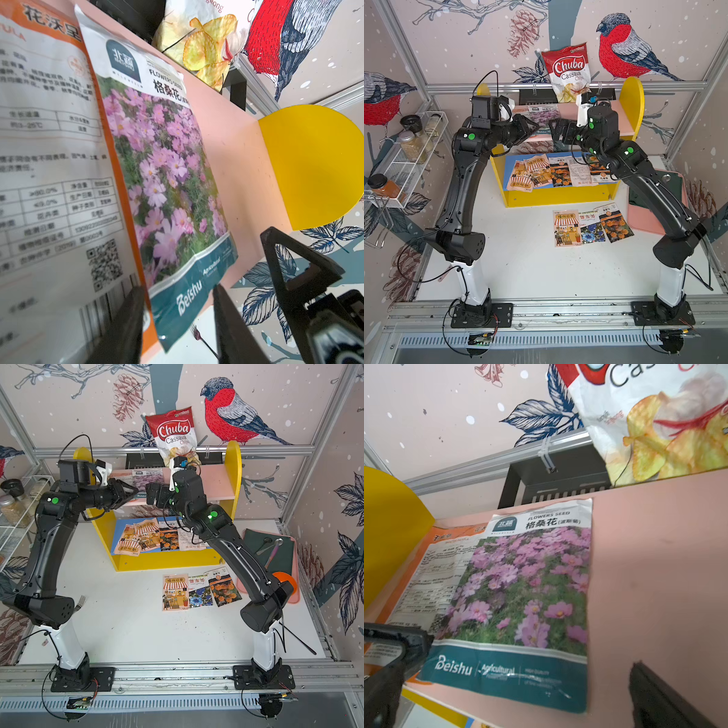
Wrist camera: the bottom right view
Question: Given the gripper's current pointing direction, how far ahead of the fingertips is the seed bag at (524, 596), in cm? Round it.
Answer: Roughly 7cm

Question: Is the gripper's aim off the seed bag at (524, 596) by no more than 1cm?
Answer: No

